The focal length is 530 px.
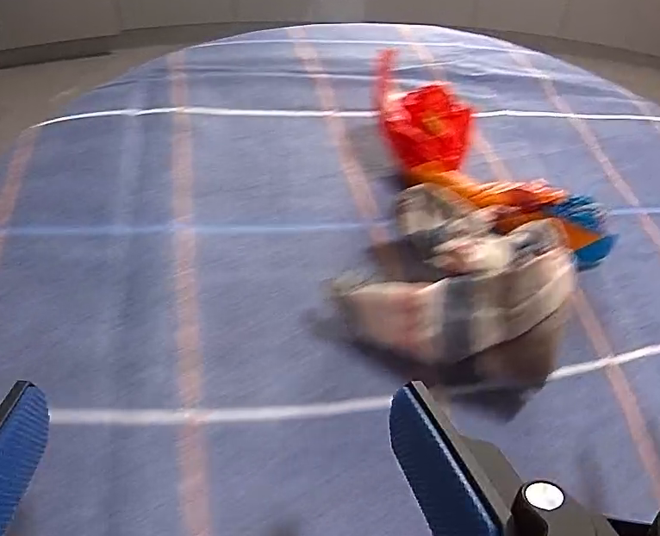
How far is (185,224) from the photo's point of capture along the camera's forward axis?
235 millimetres

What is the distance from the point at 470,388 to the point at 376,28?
30.8 centimetres

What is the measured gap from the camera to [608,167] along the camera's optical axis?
12.42 inches

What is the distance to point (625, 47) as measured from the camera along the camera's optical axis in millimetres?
1904

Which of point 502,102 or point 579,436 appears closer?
point 579,436

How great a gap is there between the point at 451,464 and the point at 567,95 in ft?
1.183

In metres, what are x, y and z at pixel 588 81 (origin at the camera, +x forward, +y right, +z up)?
(0.387, 0.222, 0.148)

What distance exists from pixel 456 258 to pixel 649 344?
11.6 centimetres

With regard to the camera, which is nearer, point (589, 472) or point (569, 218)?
point (589, 472)

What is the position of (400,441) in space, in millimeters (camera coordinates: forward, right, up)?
(112, 16, -38)

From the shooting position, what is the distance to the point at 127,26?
1.493 meters

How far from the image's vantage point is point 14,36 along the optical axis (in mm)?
1381

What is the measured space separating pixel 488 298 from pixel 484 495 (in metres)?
0.112

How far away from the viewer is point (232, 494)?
6.32 inches

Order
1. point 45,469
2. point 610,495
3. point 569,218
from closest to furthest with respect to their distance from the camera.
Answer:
point 45,469
point 610,495
point 569,218

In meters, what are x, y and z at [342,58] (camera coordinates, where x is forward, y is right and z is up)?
(0.356, 0.013, 0.147)

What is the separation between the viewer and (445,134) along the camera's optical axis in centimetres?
27.3

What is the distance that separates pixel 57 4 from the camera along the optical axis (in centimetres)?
135.4

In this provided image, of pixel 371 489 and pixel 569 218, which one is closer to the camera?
pixel 371 489

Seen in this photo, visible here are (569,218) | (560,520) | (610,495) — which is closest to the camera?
(560,520)

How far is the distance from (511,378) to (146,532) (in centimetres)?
13.6

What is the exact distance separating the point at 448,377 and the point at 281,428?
6.9 cm

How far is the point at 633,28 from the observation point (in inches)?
71.97
